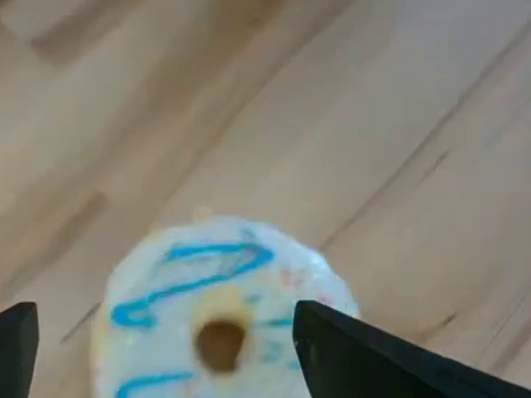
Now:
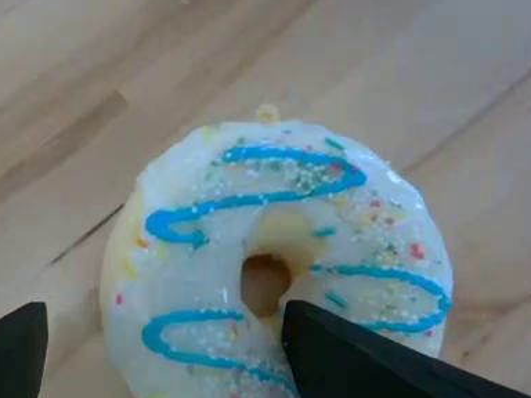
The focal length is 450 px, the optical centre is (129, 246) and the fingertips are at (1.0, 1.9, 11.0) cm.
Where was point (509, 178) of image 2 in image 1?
[414, 235]
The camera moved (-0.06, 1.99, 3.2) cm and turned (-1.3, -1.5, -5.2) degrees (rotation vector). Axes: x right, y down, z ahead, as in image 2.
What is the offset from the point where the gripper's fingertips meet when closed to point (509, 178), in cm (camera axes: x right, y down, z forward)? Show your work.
Match in image 1: (414, 235)
Lens distortion: small
Without the rotation = (414, 235) rotated by (1.3, 1.5, 5.2) degrees = (431, 251)
Parallax in x = 431 - 509 = -78 px
Pixels from centre = 431 - 129 = 302 px
Depth = (focal length * move right - pixels from centre * move ahead) / parallax = (450 * (-0.06) - 302 * 3.2) / (-78) = (-27 - 966.4) / (-78) = -993.4 / (-78) = 12.7 cm
Right of the camera ≈ 10.9 cm
Down from the camera ≈ -2.0 cm
Offset = (right, down, depth) - fingertips = (10.9, -2.0, 12.7) - (1.0, 1.9, 11.0) = (9.9, -3.9, 1.7) cm
Between the fingers? no
